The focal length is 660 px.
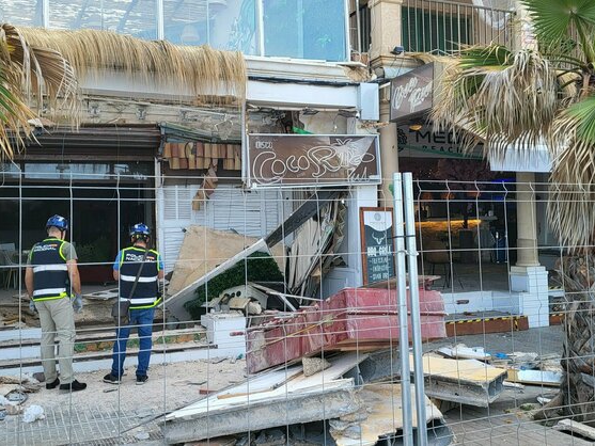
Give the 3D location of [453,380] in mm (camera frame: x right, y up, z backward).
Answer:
(1446, -1460, -6103)

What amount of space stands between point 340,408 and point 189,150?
6967mm

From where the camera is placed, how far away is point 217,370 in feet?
28.4

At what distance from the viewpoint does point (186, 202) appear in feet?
36.9

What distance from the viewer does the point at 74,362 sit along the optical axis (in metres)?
8.52

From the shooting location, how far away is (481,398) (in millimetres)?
5919

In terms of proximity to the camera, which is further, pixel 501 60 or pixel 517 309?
pixel 517 309

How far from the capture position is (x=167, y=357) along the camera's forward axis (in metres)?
9.06

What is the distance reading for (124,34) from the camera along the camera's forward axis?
9488 millimetres

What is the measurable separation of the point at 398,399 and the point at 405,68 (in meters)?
7.13

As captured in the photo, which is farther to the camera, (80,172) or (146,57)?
(80,172)

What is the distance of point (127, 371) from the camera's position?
8555 millimetres

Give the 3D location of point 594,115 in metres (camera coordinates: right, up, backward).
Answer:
(2.54, 0.92, -5.59)

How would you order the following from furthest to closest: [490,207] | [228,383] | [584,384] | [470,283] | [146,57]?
[490,207] > [470,283] > [146,57] > [228,383] > [584,384]

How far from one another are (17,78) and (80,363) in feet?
15.1

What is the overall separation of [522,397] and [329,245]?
199 inches

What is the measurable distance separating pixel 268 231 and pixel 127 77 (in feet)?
11.8

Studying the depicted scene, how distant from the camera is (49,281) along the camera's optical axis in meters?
7.57

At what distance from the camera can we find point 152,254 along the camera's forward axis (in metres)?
8.02

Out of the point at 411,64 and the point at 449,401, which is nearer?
the point at 449,401

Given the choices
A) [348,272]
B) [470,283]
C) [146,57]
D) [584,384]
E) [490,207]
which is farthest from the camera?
[490,207]

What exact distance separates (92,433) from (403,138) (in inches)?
356

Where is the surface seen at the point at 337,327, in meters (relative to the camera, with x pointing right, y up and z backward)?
(0.32, -0.83, -5.31)
